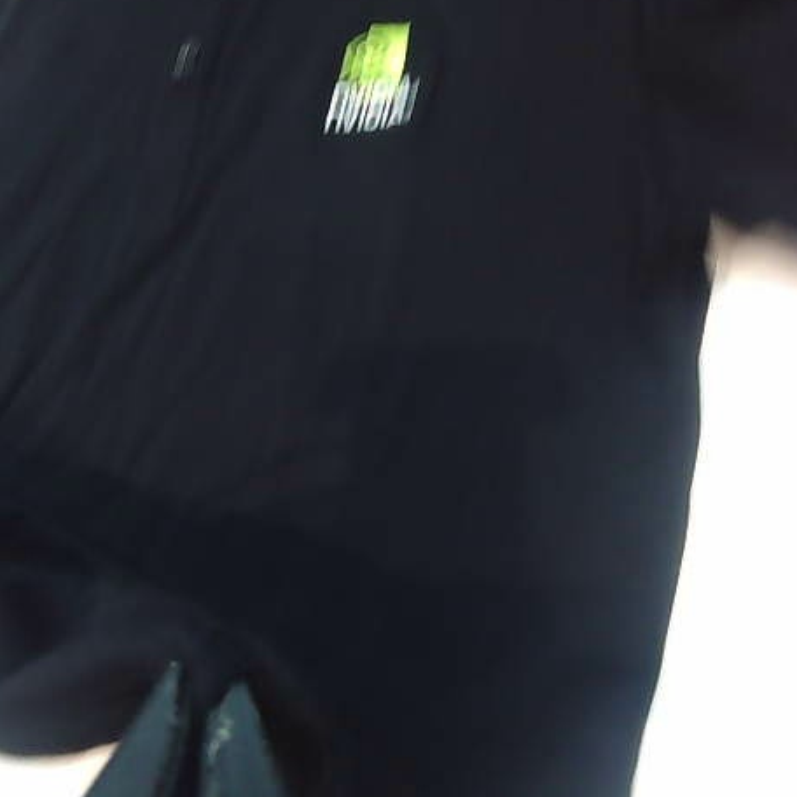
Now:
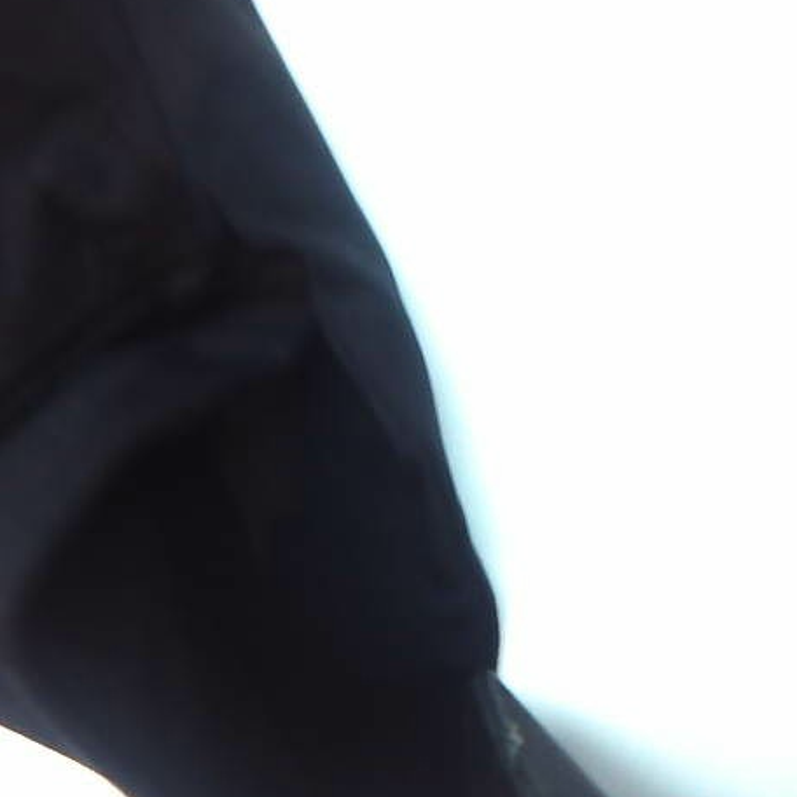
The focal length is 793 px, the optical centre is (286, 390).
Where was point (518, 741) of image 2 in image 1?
on the gripper
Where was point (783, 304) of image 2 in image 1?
out of view
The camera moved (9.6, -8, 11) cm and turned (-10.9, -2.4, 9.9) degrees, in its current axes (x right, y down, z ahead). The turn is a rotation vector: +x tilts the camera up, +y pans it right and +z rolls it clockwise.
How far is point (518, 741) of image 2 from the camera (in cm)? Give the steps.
Match in image 1: it moves with the camera, so can't triangulate
Estimated depth: about 8.4 cm
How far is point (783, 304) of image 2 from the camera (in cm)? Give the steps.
Match in image 1: out of view, so can't triangulate
Estimated depth: about 10.1 cm
